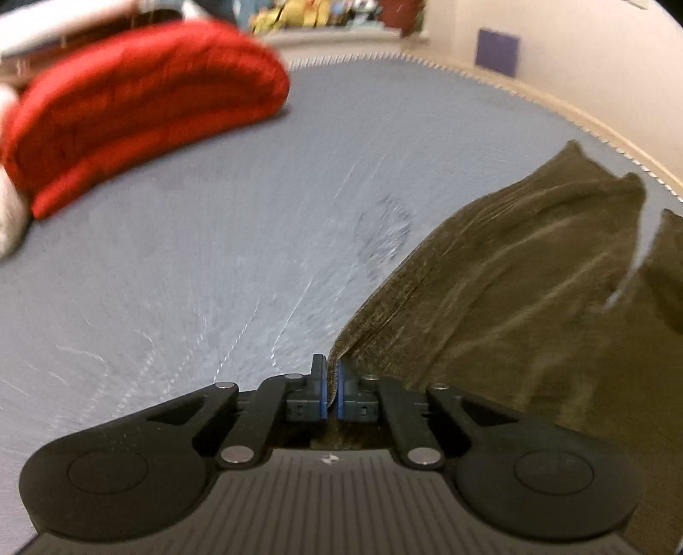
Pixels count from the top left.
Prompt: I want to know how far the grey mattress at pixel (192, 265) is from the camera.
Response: The camera is 30.6 cm from the grey mattress at pixel (192, 265).

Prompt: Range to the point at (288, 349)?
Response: 24.2 cm or so.

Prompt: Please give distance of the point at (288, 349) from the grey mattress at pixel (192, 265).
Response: About 14.7 cm, straight-line.

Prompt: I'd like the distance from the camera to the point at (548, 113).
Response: Somewhere near 75.8 cm.

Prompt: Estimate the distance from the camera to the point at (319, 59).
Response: It's about 100.2 cm away.

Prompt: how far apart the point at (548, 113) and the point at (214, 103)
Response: roughly 101.1 cm

